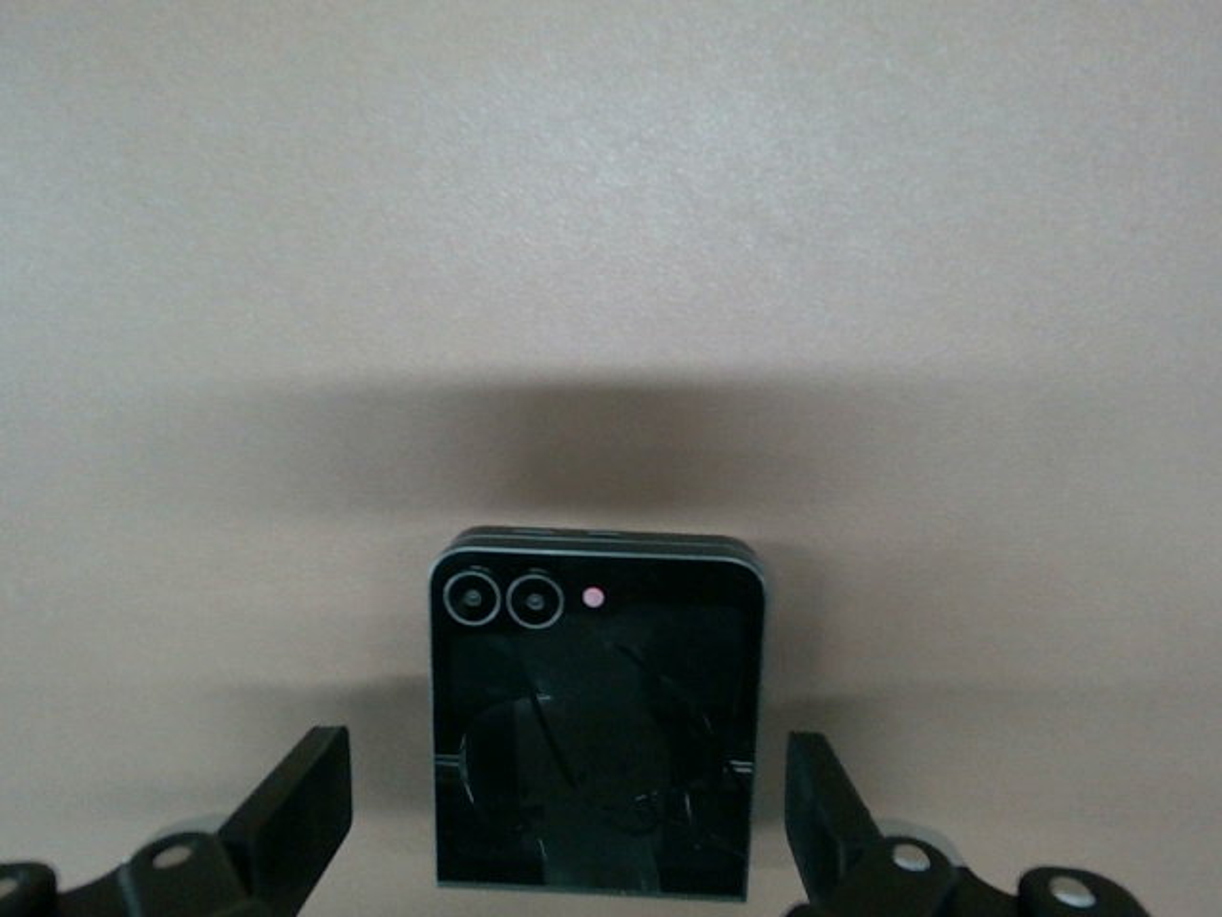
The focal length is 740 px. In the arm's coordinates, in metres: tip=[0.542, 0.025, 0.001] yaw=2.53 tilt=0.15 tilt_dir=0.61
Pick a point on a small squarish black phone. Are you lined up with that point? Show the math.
Small squarish black phone: pixel (596, 654)
Spot straight below the gripper: (570, 746)
Offset right in the image ≈ 0.007 m
Offset up in the image ≈ 0.025 m
Image right, in the arm's axes = (cos(yaw), sin(yaw)) = (cos(2.53), sin(2.53)) = (-0.819, 0.574)
Image up, in the arm's axes = (-sin(yaw), cos(yaw)) = (-0.574, -0.819)
Move = offset right × image right + offset up × image up = 0.007 × (-0.819, 0.574) + 0.025 × (-0.574, -0.819) = (-0.020, -0.016) m
Target = tip + move = (0.542, 0.025) + (-0.020, -0.016) = (0.522, 0.009) m
Distance to move = √((-0.020)² + (-0.016)²) = 0.026 m
Lined up (within 0.02 m)? 0.026 ≥ 0.02, so no
